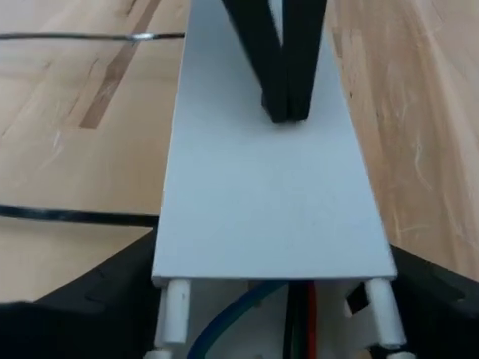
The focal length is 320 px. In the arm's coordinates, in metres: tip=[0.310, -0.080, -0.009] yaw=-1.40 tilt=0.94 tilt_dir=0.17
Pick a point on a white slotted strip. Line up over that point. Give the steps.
White slotted strip: at (268, 189)
Where the gripper would land: (257, 238)
Error right in the image ≈ 0.001 m
Error up in the image ≈ 0.002 m
Image right, in the arm's axes = (cos(yaw), sin(yaw)) = (cos(-1.40), sin(-1.40)) = (0.170, -0.985)
Image up, in the arm's axes = (-sin(yaw), cos(yaw)) = (0.985, 0.170)
Move = error right × image right + error up × image up = 0.001 × (0.170, -0.985) + 0.002 × (0.985, 0.170) = (0.002, -0.001) m
Target = tip + move = (0.310, -0.080) + (0.002, -0.001) = (0.312, -0.081) m
Length of the move = √(0.002² + (-0.001)²) = 0.002 m
Already lined up (within 0.02 m)? 0.002 < 0.02, so yes
